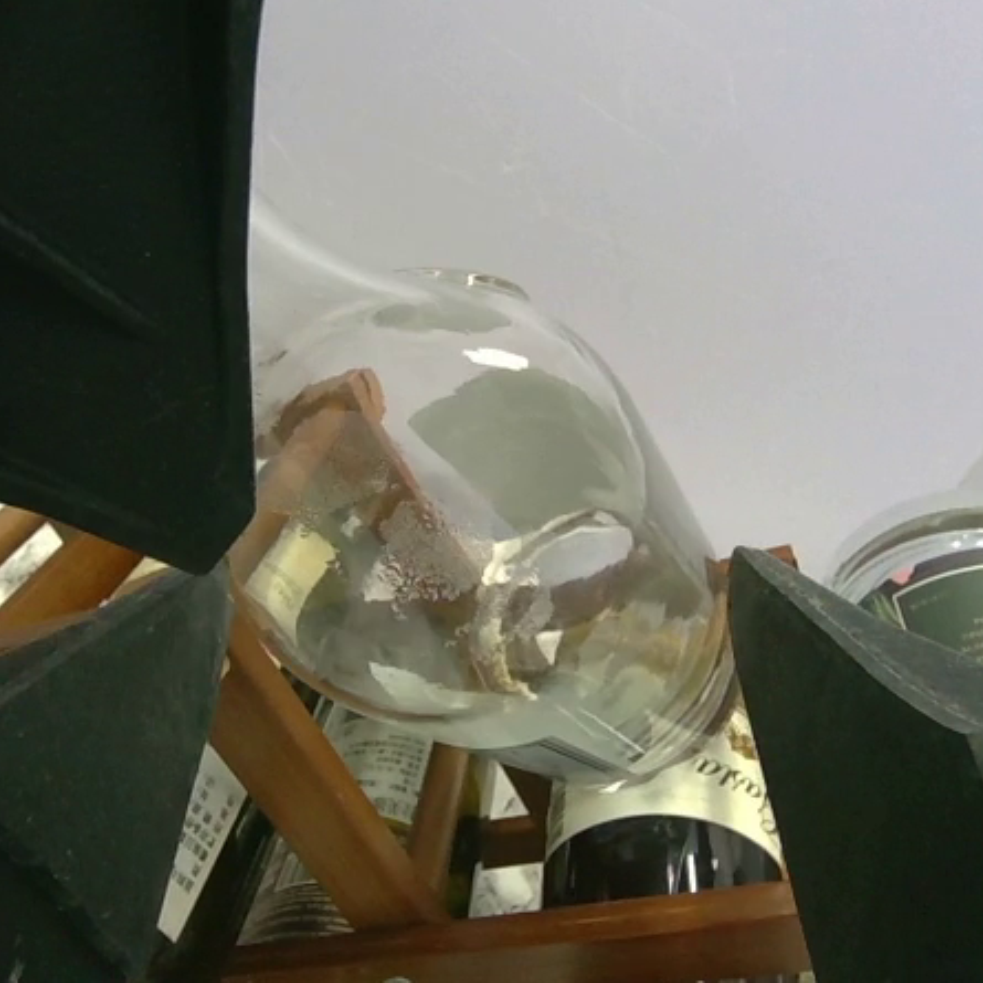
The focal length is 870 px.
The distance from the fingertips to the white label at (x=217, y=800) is 0.09 meters.
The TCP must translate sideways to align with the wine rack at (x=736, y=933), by 0.05 meters right.
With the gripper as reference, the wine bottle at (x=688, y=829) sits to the right.
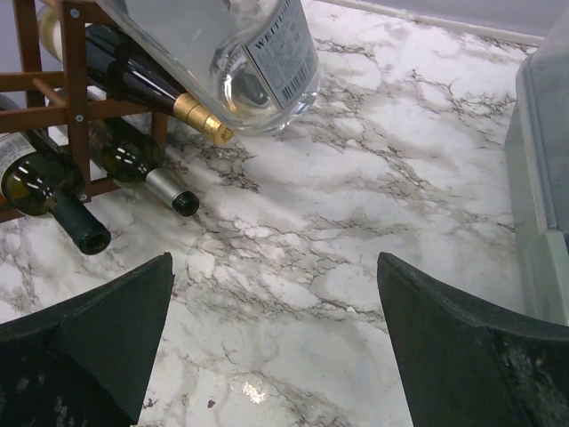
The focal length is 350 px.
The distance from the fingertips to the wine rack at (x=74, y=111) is 0.35 meters.
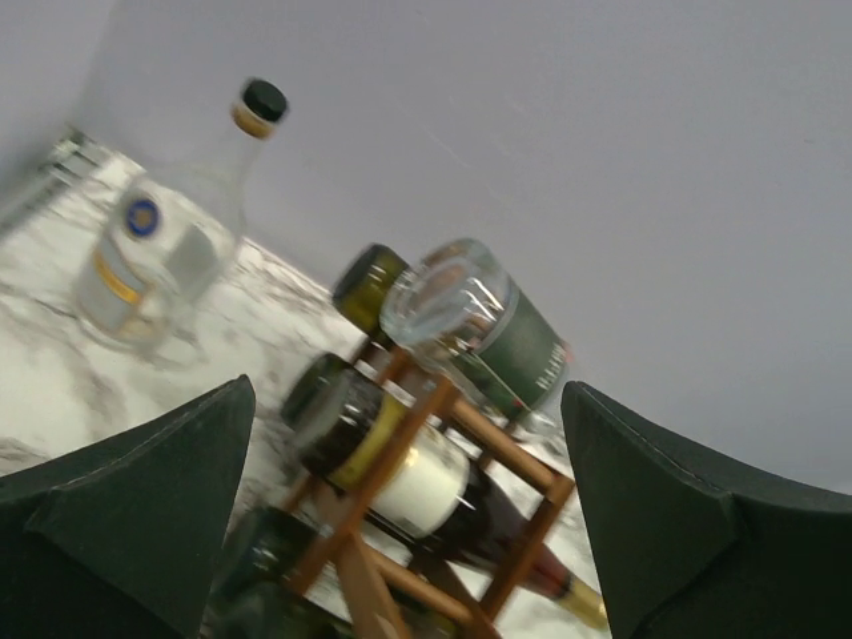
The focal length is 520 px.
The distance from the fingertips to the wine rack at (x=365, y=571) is 0.15 meters.
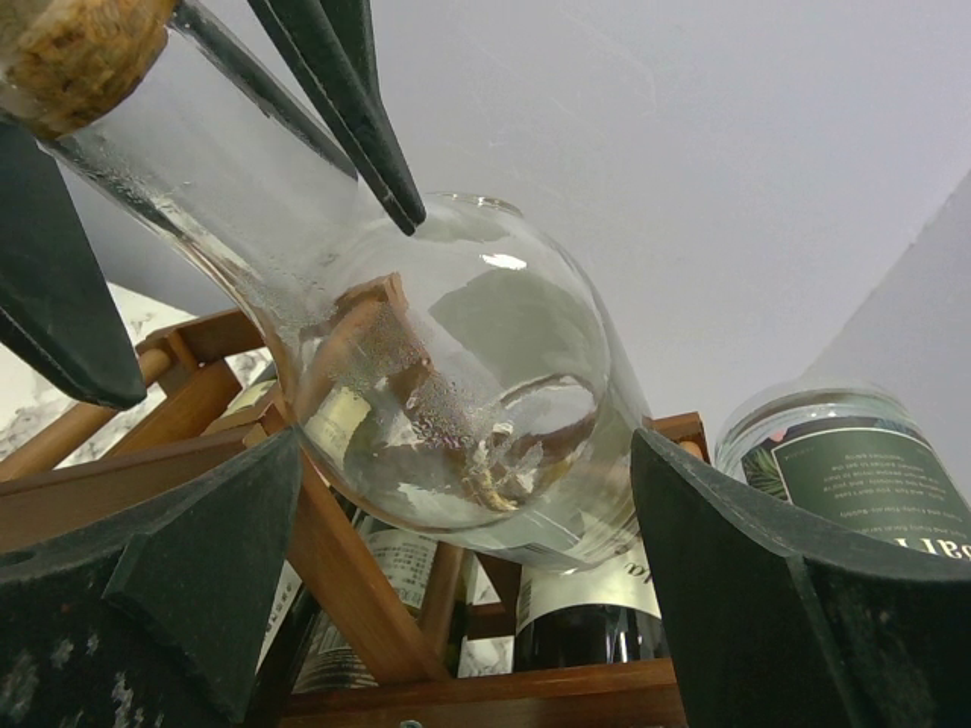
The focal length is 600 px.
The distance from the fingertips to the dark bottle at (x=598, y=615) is 0.12 meters.
